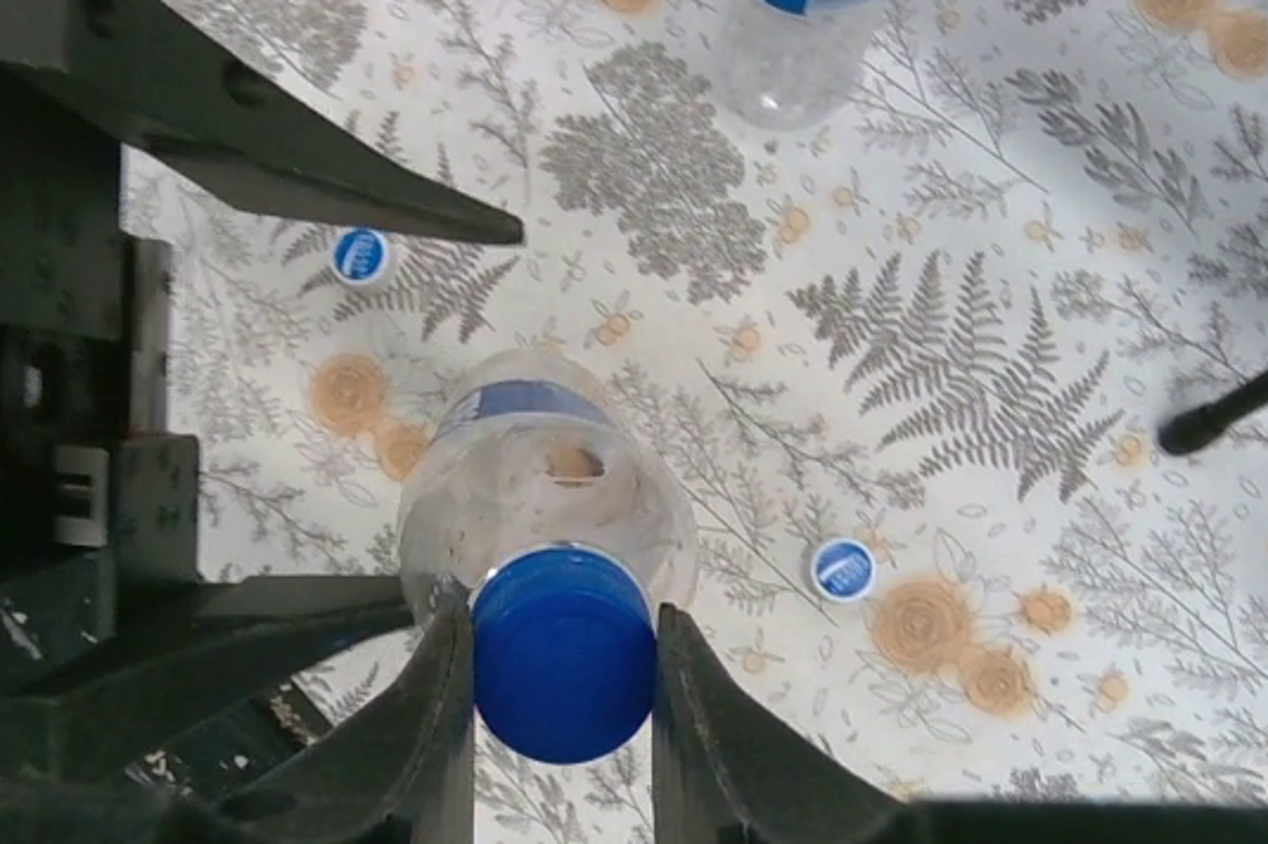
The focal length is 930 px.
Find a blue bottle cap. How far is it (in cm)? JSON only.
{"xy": [562, 650], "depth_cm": 13.4}
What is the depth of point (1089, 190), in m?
0.422
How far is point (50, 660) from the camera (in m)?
0.463
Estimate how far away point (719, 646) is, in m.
0.431
